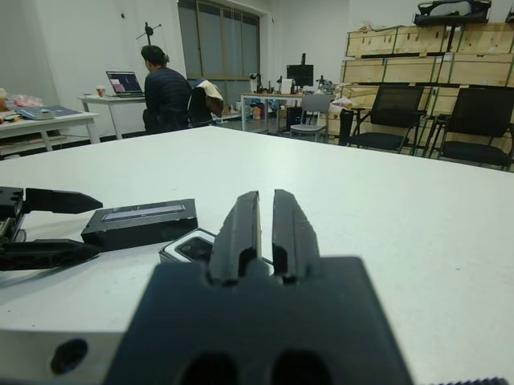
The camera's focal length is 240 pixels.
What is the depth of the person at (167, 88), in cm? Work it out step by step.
Real span ≈ 41.9 cm
Edges: (145, 89), (191, 88)
Apparent span = sqrt((191 - 145)^2 + (89 - 88)^2) = 46 px
Depth = focal length * real span / apparent span = 240 * 41.9 / 46 = 218.6 cm
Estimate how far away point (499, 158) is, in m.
1.66
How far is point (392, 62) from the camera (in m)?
2.63
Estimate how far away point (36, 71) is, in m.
2.71
